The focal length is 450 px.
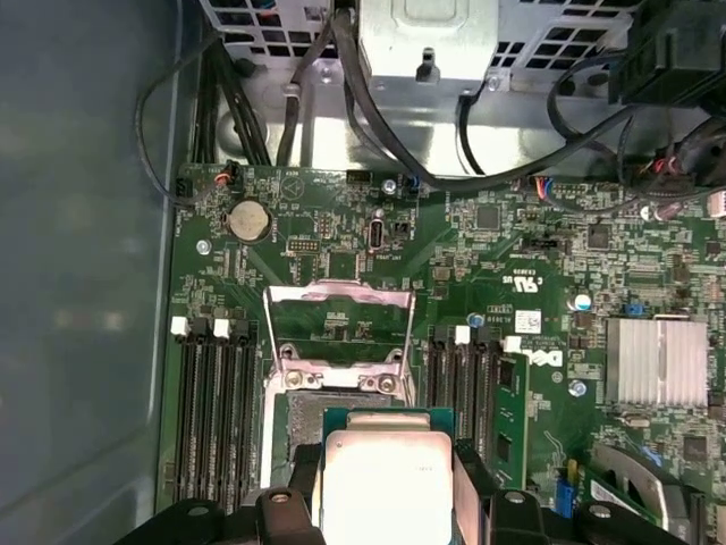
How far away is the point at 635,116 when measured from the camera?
22.1 cm

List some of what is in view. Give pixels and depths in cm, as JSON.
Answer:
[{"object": "cpu cover", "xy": [342, 327], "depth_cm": 23.0}, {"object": "finned silver heatsink", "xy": [664, 361], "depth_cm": 21.8}]

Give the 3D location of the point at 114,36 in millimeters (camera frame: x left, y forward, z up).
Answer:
(96, 174, 94)

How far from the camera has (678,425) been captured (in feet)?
0.74

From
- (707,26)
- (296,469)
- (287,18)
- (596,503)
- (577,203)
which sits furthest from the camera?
(577,203)

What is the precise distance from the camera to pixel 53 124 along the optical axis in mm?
142

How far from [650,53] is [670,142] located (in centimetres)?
7.3

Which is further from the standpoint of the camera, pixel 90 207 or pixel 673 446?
pixel 673 446

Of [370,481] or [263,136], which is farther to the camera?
[263,136]

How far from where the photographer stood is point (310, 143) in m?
0.25

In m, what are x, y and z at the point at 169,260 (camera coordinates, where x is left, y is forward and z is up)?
(0.099, 0.232, 0.009)

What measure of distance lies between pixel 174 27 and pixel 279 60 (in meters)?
0.06

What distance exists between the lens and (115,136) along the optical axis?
179 millimetres

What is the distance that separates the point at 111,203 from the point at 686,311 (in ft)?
0.91

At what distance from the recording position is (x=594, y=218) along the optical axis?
9.20 inches

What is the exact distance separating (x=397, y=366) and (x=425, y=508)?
86 millimetres

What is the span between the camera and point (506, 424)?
0.690 ft

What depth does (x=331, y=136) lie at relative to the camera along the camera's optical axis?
25.0cm
